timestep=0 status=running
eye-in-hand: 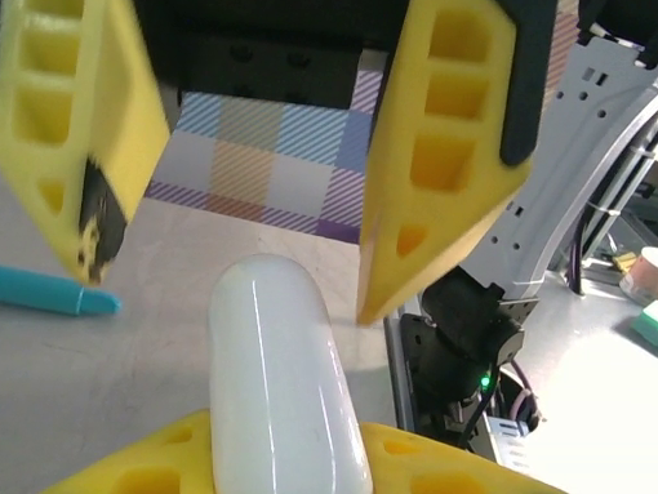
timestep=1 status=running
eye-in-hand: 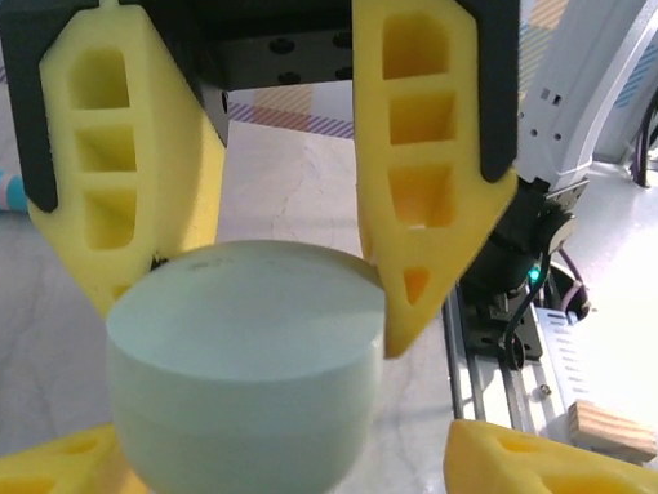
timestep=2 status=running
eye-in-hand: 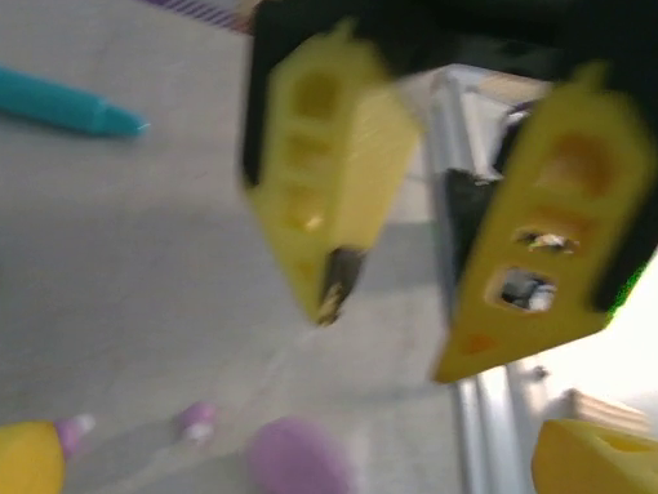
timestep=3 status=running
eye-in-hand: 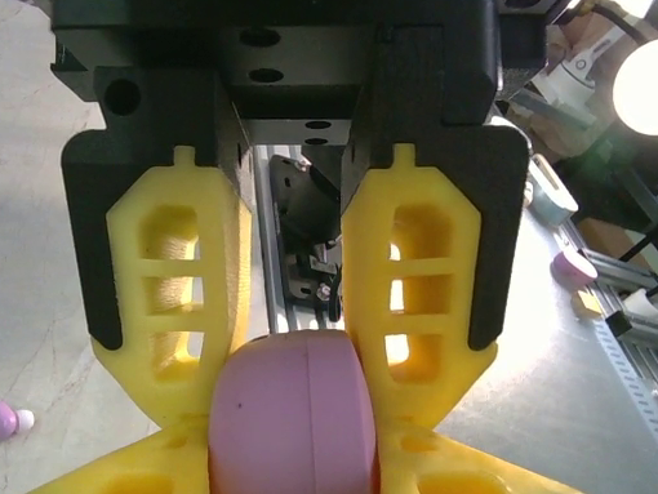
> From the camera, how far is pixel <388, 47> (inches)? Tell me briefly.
Estimated at 3.2 in.
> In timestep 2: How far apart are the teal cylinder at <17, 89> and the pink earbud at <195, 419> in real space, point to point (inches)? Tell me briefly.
Best guess: 11.6 in.
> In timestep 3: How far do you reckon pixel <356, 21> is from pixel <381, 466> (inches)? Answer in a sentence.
They're about 2.7 in apart.
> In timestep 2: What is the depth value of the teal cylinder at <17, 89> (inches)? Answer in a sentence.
It's about 15.0 in away.
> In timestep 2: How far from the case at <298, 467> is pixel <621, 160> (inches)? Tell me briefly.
Around 10.0 in, point to point.
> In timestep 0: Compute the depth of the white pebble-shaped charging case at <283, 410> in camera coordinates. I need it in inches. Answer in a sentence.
It's about 2.5 in away.
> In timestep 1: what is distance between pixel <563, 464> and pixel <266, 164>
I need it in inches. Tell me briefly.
Roughly 23.4 in in a straight line.
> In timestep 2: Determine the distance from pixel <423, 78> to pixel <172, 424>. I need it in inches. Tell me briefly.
Just about 9.8 in.
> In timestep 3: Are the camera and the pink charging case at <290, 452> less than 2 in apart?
No.
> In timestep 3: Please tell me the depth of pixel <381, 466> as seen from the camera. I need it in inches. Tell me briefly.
Roughly 2.9 in.
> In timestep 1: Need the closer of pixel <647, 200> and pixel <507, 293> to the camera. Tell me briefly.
Going with pixel <507, 293>.
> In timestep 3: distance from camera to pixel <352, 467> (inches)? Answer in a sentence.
The depth is 2.8 in.
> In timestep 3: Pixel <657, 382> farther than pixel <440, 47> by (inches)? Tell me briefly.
Something like 24.6 in.
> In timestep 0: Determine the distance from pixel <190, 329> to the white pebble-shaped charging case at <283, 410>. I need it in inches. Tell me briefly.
~18.2 in
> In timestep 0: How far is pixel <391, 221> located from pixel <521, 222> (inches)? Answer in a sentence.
It comes to 13.6 in.
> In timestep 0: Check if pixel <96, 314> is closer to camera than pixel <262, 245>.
Yes.
